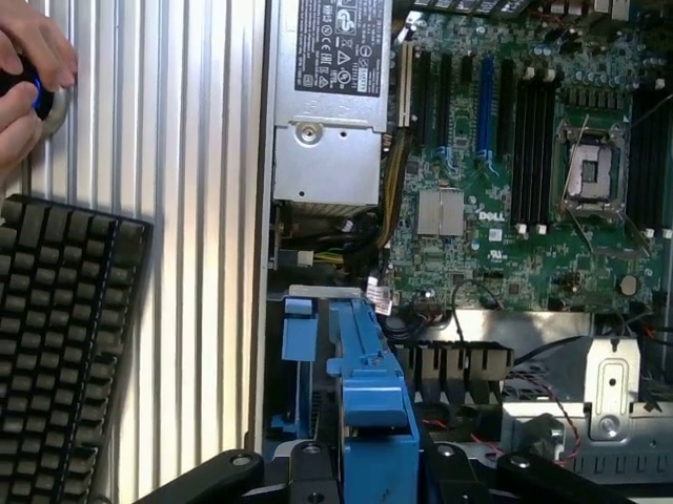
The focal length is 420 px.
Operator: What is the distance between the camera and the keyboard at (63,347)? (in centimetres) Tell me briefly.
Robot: Roughly 35.6 cm from the viewpoint.
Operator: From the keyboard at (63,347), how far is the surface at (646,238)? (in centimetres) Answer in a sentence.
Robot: I'd say 55.5 cm.
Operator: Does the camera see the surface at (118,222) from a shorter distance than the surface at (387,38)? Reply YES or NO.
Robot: NO
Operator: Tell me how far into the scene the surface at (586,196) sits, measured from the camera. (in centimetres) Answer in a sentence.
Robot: I'd estimate 40.4 cm.
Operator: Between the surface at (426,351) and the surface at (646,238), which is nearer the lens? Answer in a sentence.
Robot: The surface at (426,351) is closer to the camera.
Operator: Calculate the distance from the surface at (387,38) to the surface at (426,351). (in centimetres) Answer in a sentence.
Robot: My estimate is 22.2 cm.
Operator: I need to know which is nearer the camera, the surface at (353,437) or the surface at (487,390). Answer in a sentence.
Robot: The surface at (353,437) sits closer.
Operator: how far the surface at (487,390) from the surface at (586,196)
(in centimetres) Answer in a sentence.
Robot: It's about 22.2 cm.
